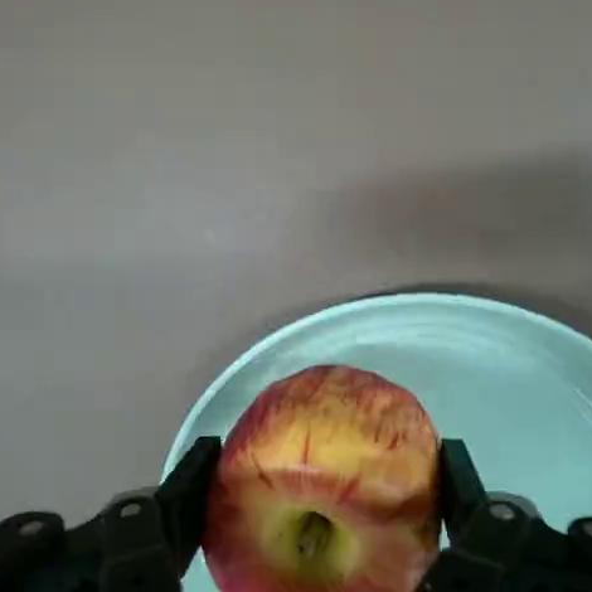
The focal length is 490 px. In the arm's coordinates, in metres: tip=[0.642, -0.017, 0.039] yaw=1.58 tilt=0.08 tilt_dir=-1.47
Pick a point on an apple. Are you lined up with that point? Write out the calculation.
Apple: at (323, 480)
Going straight down, the gripper lands at: (332, 455)
Error right in the image ≈ 0.004 m
Error up in the image ≈ 0.013 m, after correcting for the viewing angle (in raw pixels, the point is below the landing spot)
Image right, in the arm's axes = (cos(yaw), sin(yaw)) = (cos(1.58), sin(1.58)) = (-0.009, 1.000)
Image up, in the arm's axes = (-sin(yaw), cos(yaw)) = (-1.000, -0.009)
Move = error right * image right + error up * image up = 0.004 * (-0.009, 1.000) + 0.013 * (-1.000, -0.009) = (-0.013, 0.004) m
Target = tip + move = (0.642, -0.017) + (-0.013, 0.004) = (0.629, -0.013) m
Distance to move = sqrt((-0.013)^2 + 0.004^2) = 0.014 m
Lined up (within 0.02 m)? 0.014 < 0.02, so yes
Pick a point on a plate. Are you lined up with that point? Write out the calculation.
Plate: at (557, 415)
Going straight down, the gripper lands at: (332, 455)
Error right in the image ≈ 0.078 m
Error up in the image ≈ 0.005 m
Image right, in the arm's axes = (cos(yaw), sin(yaw)) = (cos(1.58), sin(1.58)) = (-0.009, 1.000)
Image up, in the arm's axes = (-sin(yaw), cos(yaw)) = (-1.000, -0.009)
Move = error right * image right + error up * image up = 0.078 * (-0.009, 1.000) + 0.005 * (-1.000, -0.009) = (-0.006, 0.078) m
Target = tip + move = (0.642, -0.017) + (-0.006, 0.078) = (0.636, 0.061) m
Distance to move = sqrt((-0.006)^2 + 0.078^2) = 0.078 m
Lined up (within 0.02 m)? 0.078 >= 0.02, so no
